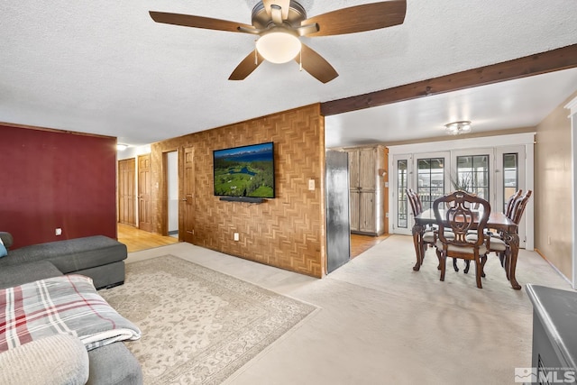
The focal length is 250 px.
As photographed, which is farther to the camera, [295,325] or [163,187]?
[163,187]

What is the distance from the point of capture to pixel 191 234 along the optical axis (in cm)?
527

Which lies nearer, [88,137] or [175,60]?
[175,60]

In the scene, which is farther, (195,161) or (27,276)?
(195,161)

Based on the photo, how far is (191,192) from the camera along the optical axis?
5289 mm

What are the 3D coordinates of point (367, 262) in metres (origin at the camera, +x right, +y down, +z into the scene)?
(1.24, 1.11, 3.97)

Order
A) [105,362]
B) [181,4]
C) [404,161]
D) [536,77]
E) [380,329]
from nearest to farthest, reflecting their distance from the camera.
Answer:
[105,362] → [181,4] → [380,329] → [536,77] → [404,161]

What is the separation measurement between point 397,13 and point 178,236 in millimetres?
5542

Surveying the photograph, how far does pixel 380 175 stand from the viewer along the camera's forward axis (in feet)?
20.0

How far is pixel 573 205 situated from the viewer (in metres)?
2.92

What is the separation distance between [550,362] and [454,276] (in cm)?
296

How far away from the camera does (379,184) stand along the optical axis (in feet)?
19.9

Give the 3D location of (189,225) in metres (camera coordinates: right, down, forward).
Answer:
(-2.08, 0.70, 5.32)

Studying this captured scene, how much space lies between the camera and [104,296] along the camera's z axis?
2754 millimetres

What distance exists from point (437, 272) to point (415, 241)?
19.2 inches

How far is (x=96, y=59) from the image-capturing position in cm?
208

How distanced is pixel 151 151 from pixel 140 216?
1922 mm

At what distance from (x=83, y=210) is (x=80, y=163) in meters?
0.90

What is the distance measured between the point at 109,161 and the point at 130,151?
7.39ft

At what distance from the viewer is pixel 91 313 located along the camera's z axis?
4.64 feet

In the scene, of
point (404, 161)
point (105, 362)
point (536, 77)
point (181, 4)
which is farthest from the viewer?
point (404, 161)

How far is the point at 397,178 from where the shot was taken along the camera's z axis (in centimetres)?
614

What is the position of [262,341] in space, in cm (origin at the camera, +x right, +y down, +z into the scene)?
(-20, 117, 198)
